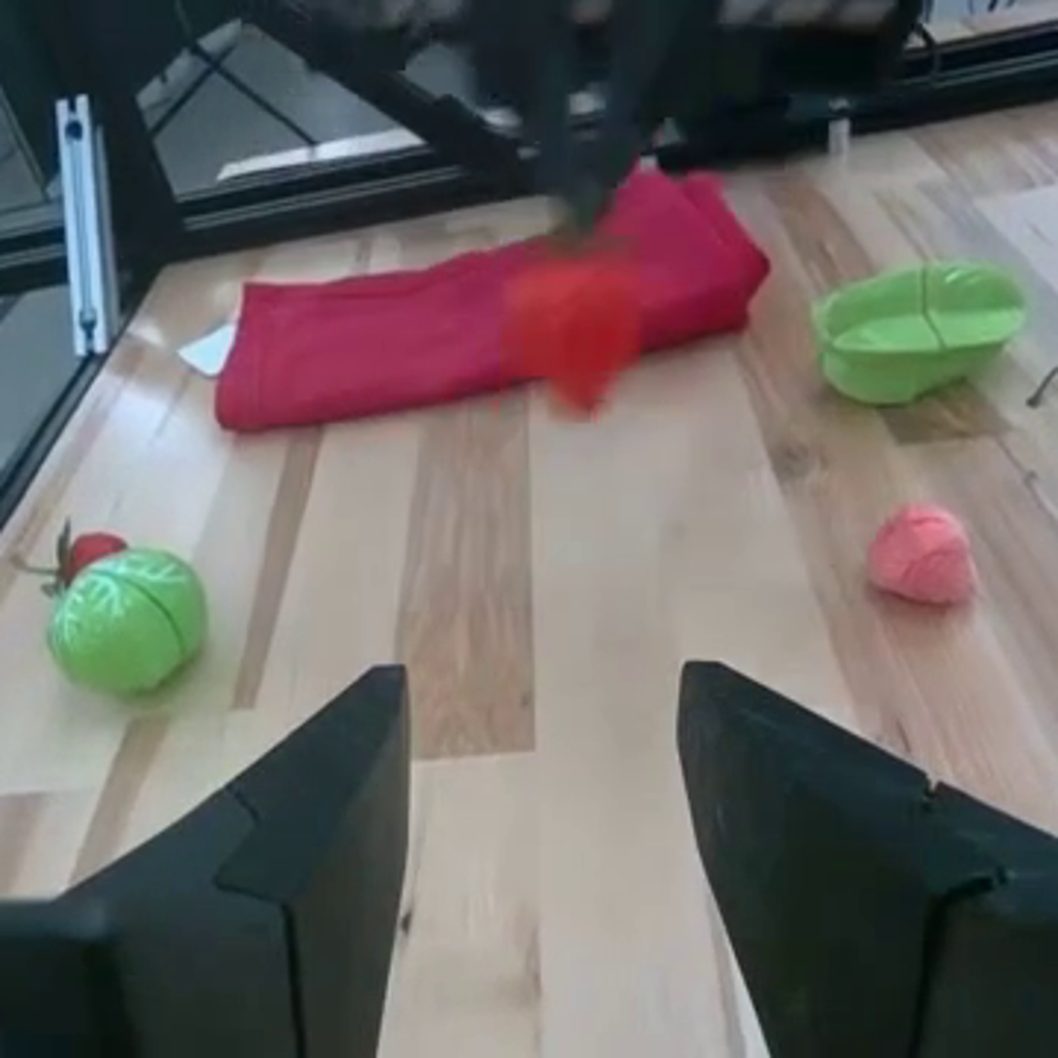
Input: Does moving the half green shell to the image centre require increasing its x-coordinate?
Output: no
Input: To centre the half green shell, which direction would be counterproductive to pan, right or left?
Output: left
